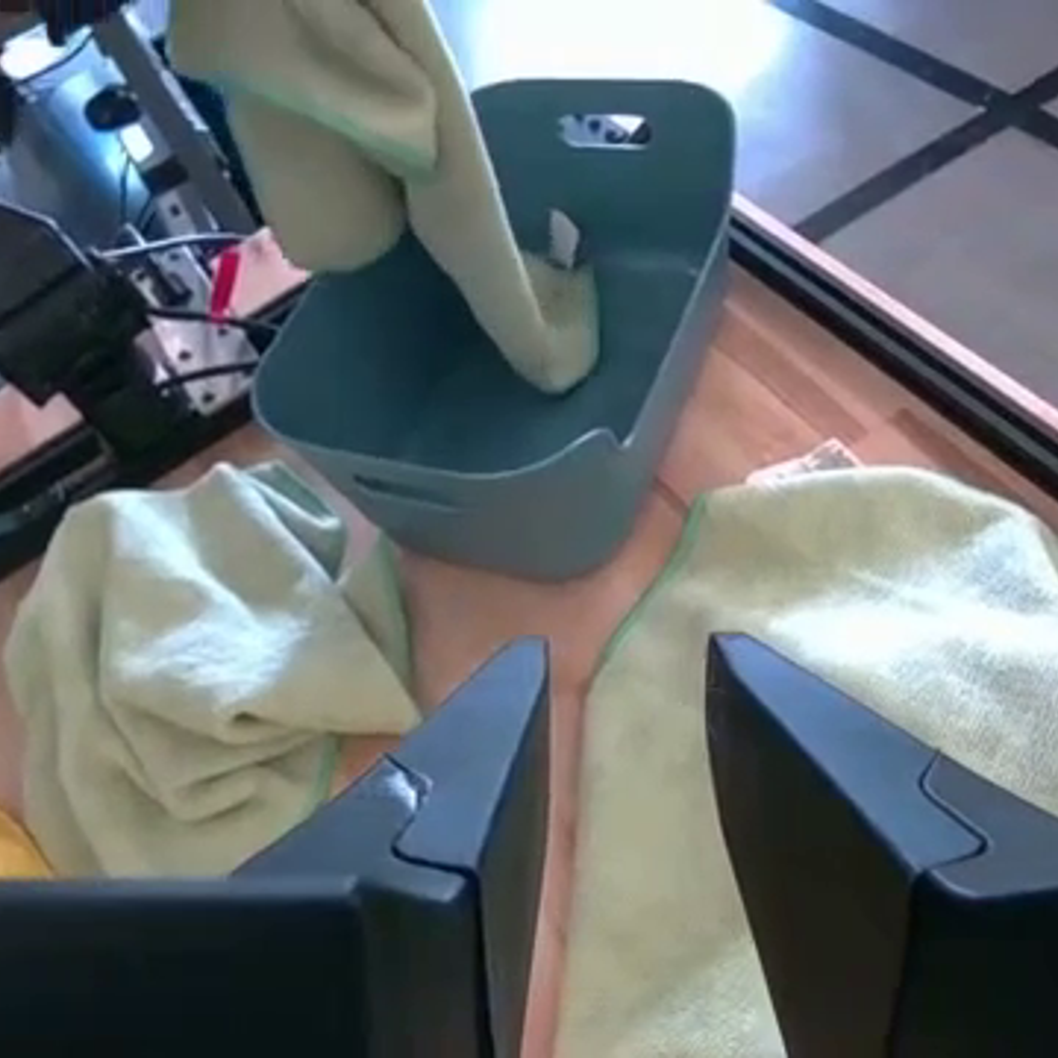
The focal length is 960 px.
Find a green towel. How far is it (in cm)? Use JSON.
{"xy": [207, 636], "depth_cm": 47.0}
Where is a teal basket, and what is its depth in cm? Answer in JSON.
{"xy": [548, 474], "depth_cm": 41.1}
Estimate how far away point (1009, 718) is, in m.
0.355
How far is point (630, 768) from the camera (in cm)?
44.0
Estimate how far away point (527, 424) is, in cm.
57.1
